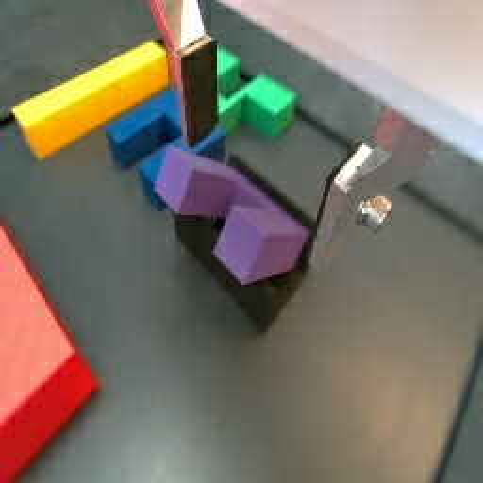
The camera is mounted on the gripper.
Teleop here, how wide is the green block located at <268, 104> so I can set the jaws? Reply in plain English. That'd be about 72 millimeters.
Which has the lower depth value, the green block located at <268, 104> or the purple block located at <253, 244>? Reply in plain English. The purple block sits closer.
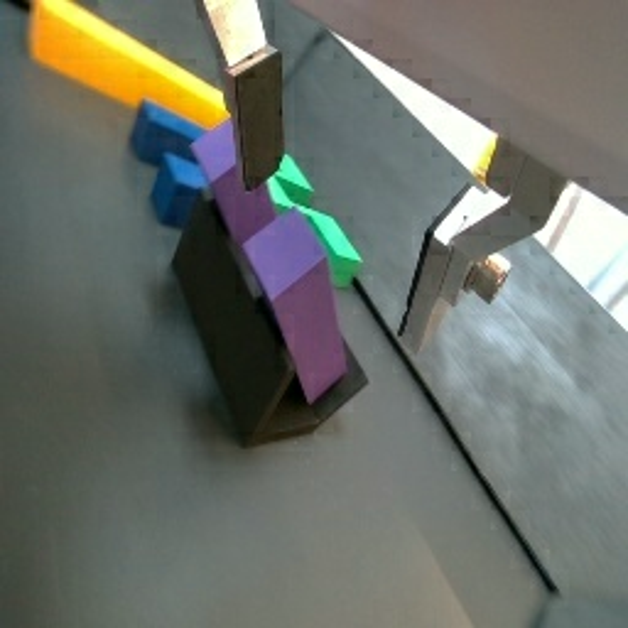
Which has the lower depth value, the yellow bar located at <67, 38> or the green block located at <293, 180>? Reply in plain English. The yellow bar sits closer.
